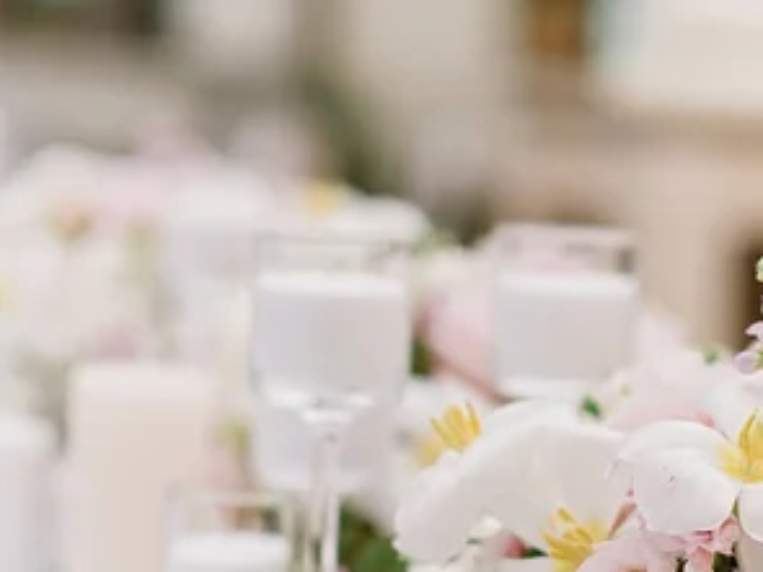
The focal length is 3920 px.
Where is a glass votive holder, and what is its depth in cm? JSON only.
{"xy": [562, 309], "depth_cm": 170.9}
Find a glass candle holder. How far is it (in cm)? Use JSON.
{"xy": [327, 389], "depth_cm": 157.2}
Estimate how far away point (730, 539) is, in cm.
134.6
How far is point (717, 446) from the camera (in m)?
1.351
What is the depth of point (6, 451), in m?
2.041
